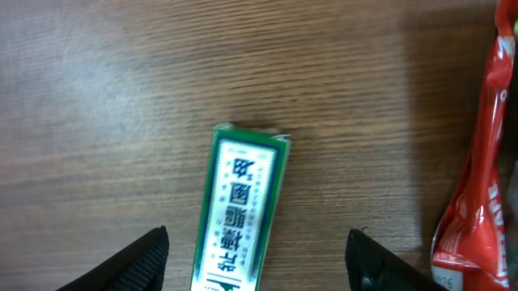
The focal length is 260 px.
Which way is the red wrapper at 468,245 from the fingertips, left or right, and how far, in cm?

9.4 to the right

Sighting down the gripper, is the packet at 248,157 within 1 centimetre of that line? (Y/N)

N

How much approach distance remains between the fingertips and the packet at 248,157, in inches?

0.9

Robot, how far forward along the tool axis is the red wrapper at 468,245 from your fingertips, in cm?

1.6

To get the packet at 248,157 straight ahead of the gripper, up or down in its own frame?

up

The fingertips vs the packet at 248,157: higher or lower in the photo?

lower

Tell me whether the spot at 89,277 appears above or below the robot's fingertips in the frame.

below

